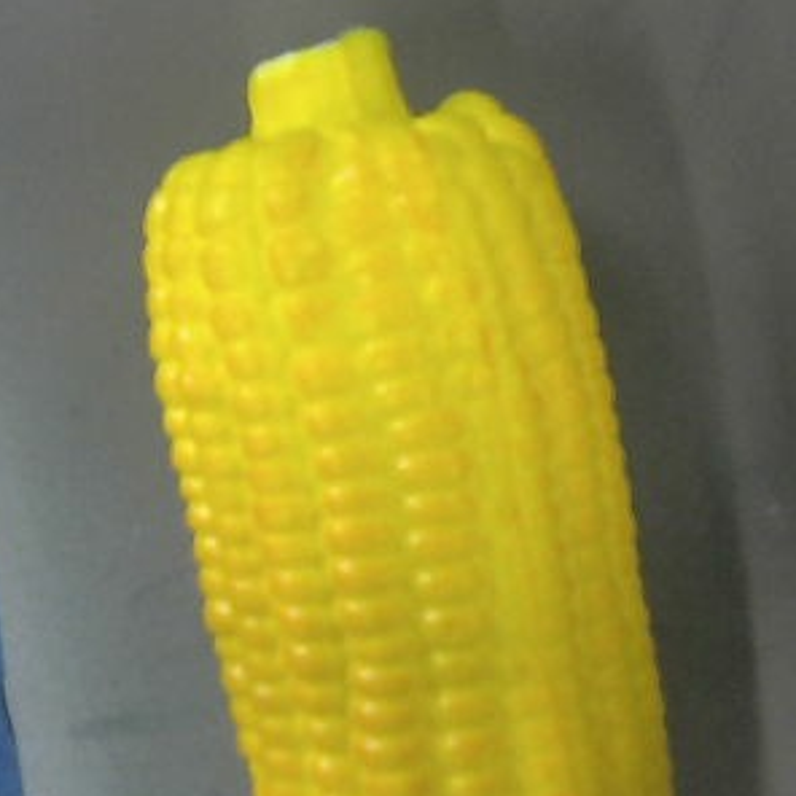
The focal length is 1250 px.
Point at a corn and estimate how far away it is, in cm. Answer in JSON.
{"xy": [385, 385], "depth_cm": 12.6}
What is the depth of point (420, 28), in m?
0.165
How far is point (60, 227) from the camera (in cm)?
17.3
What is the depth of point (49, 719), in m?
0.181
